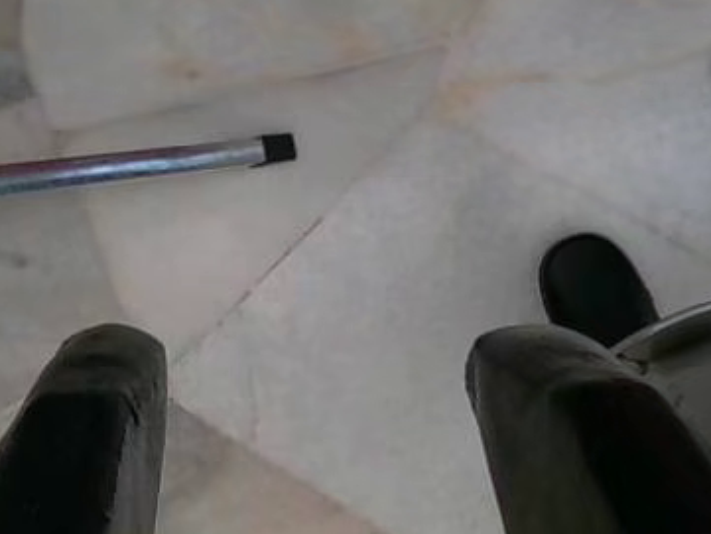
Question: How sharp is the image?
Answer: Somewhat soft and blurry

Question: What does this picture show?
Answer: It shows two dark gripper fingers above a pale stone-like floor, with a black-tipped metal tube on the left and a dark rounded object on the right.

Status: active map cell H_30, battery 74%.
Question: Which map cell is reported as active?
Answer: The active map cell is H_30.

Question: How far is the thin metal rod at column 6, row 182 to pixel column 566, row 406? Answer in m. No need to be exact. Digits only.
Answer: 0.47

Question: From the camera's point of view, is the thin metal rod at column 6, row 182 more than 0.34 metres away? Return a boolean.
Answer: True

Question: From this vantage point, how far off is pixel column 487, row 367? Answer in m. No need to be exact. Digits only.
Answer: 0.10

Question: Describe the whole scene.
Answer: The view looks down at a pale stone-like floor with irregular pieces, faint tan stains and thin joint lines. A shiny metal tube with a black end comes in from the left, and a dark rounded object sits on the right beside part of a pale curved object. Two dark gripper fingers reach up from the bottom of the frame.

